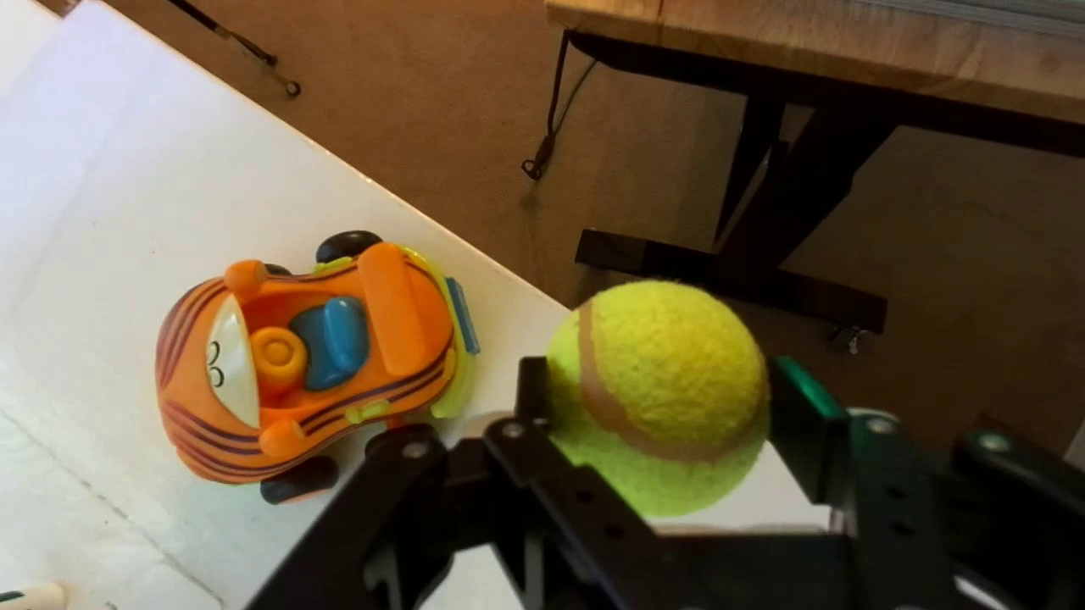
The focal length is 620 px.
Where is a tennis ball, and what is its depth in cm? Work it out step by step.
Position in the image: (657, 369)
Edges: (565, 321), (754, 462)
Apparent size = sqrt((754 - 565)^2 + (462 - 321)^2) = 236 px
True size: about 5.7 cm
Distance from the camera = focal length * true size / apparent size = 620 * 5.7 / 236 = 15.0 cm
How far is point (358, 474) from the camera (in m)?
0.107
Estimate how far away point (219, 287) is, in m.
0.226
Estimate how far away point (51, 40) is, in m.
0.323
